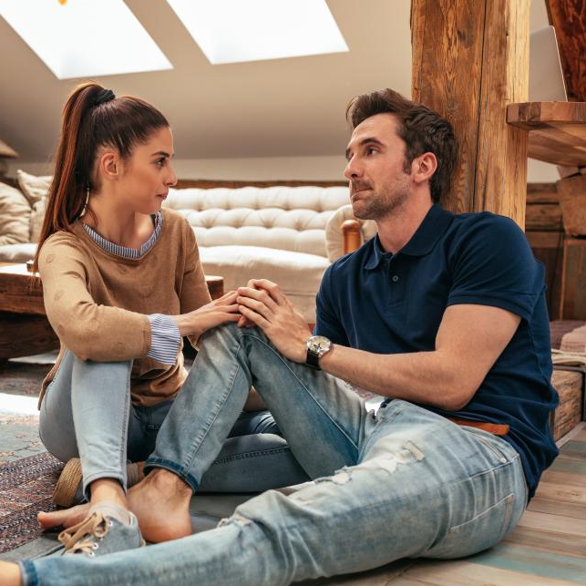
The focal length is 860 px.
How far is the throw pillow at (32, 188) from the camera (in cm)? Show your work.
Endpoints: (32, 174), (32, 206)
Physical span ≈ 22.7 cm
Span in the image = 206 - 174 = 32 px
Distance from the camera = focal length · physical span / span in the image = 860 · 22.7 / 32 = 610.1 cm
